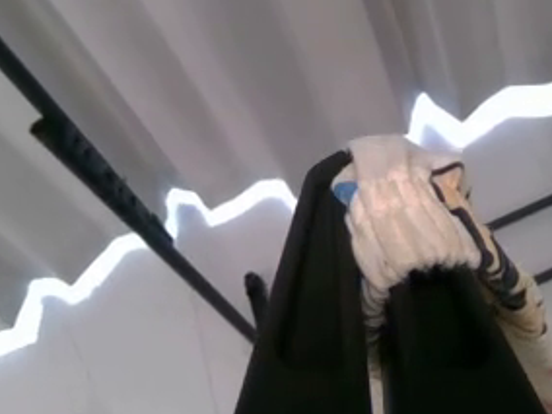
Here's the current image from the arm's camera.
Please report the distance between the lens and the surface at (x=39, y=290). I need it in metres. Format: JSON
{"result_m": 1.46}
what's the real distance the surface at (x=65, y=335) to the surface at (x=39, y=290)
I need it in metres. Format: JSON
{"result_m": 0.12}
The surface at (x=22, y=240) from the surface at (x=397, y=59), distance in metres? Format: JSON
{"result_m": 0.86}
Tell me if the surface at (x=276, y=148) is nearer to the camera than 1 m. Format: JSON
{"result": false}
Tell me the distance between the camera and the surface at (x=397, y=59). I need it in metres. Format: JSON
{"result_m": 1.27}
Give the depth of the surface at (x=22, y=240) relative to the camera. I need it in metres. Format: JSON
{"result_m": 1.33}
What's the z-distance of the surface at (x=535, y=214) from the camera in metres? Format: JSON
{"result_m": 1.23}
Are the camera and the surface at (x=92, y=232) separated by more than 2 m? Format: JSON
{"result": false}
